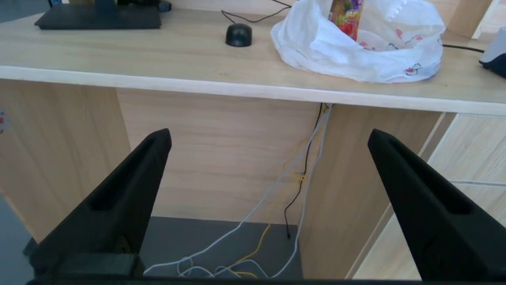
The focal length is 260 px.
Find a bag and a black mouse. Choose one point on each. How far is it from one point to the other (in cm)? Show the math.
Bag: at (394, 55), depth ≈ 32.8 cm
Black mouse: at (239, 34), depth ≈ 48.0 cm
Offset across the image ≈ 22.5 cm
Depth offset = 48.0 - 32.8 = 15.2 cm
Total distance = sqrt(offset across the image^2 + depth offset^2) = sqrt(22.5^2 + 15.2^2) = 27.2 cm
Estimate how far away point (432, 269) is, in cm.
8.5
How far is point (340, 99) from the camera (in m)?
0.369
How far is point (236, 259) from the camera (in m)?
1.122
